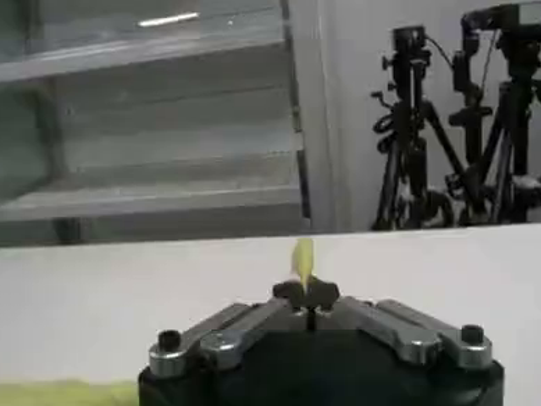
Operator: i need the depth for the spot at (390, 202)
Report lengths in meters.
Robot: 1.09
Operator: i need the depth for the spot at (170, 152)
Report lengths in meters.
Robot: 1.52
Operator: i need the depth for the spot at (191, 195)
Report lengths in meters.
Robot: 1.12
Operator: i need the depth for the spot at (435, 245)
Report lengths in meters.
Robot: 0.52
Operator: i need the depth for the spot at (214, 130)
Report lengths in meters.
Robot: 1.47
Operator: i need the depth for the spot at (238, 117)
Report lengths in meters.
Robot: 1.44
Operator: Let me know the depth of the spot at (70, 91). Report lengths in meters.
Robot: 1.54
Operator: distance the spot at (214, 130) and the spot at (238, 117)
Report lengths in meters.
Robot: 0.09
